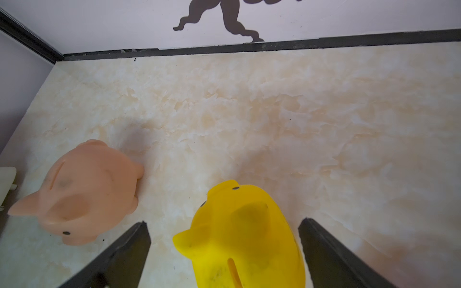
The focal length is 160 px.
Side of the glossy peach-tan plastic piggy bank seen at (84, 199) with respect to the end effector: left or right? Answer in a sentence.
Measured against the claw, the glossy peach-tan plastic piggy bank seen at (84, 199) lies left.

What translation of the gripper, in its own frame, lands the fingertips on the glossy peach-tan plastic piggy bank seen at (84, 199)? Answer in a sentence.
You'd move 0.165 m to the left, 0.056 m down and 0.075 m forward.

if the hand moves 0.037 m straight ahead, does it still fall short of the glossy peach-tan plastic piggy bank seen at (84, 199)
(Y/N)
Y

